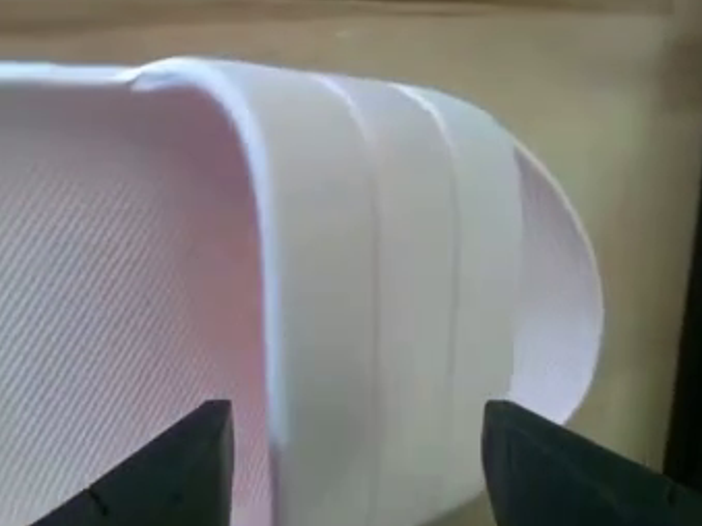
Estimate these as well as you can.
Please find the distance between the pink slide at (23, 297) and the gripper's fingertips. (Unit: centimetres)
Distance is 8.5 cm.

